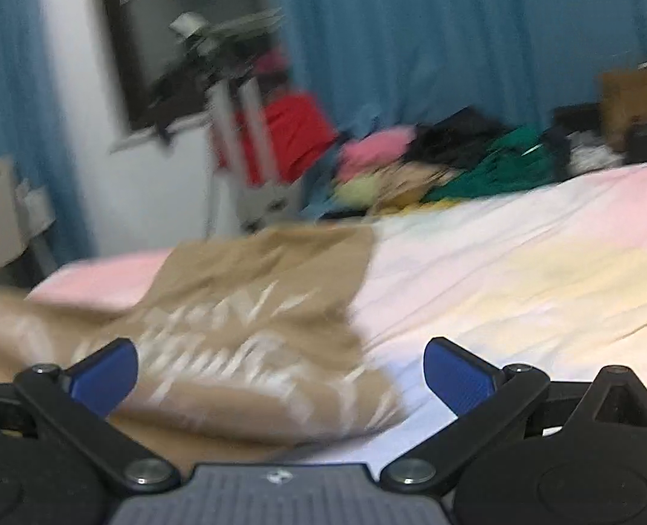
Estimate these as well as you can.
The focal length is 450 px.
What's the range from the camera to point (344,86)? No need to be exact. Spell it out.
Fifty-seven inches
So how far is point (344,86) from point (154,60)? No need to be exact. Spell it out.
Thirty-three inches
Say whether point (539,137) sits closer to the lens than point (623,255) does. Yes or no?
No
Tell me the distance from the viewpoint to point (354,301). No need to be exact. Spell it out.
Seventeen inches
what depth is point (589,214) at
No need to be exact. Spell it out.
Nineteen inches
Camera-to-point (56,134) range? No need to be exact. Spell it out.
Sixty-two inches
